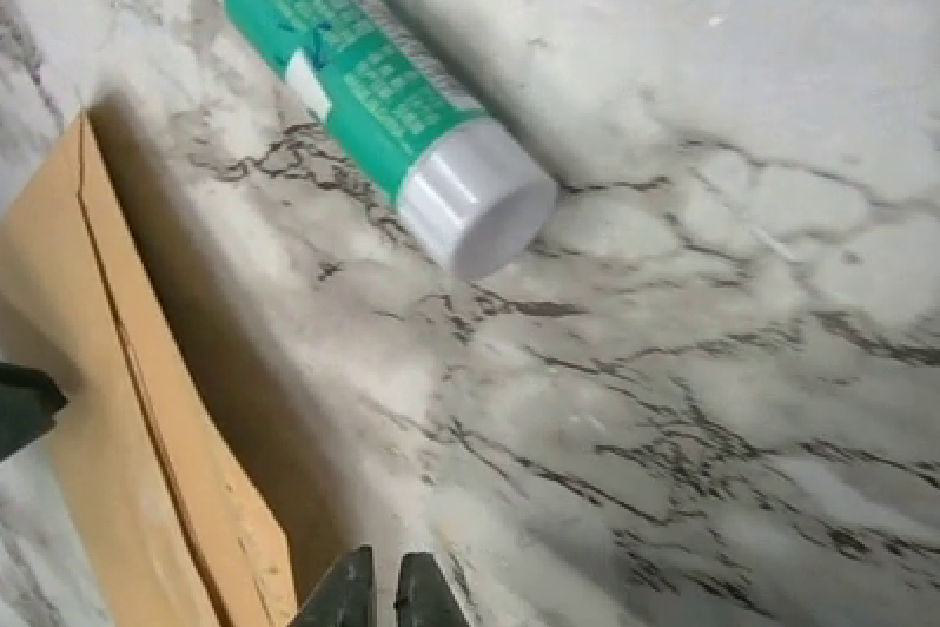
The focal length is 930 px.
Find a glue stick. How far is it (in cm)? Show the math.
Position in the image: (472, 196)
Edge pixels: (314, 113), (406, 28)
Apparent span = √((406 - 314)² + (113 - 28)²) = 125 px
Actual span ≈ 1.8 cm
Distance from the camera = focal length · actual span / apparent span = 930 · 1.8 / 125 = 13.4 cm
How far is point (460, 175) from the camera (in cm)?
12.3
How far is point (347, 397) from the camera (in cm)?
18.5
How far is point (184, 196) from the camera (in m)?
0.21
